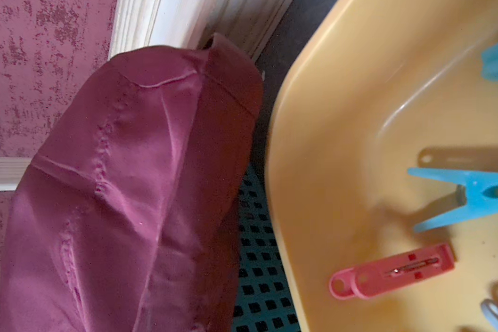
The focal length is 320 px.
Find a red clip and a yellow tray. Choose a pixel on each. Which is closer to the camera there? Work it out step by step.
Red clip: at (365, 280), depth ≈ 12.5 cm
Yellow tray: at (387, 102), depth ≈ 15.8 cm
Depths: 12.5 < 15.8
Answer: red clip
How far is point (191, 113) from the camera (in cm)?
12.4
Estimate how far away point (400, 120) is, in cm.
16.2
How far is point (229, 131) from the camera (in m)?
0.133
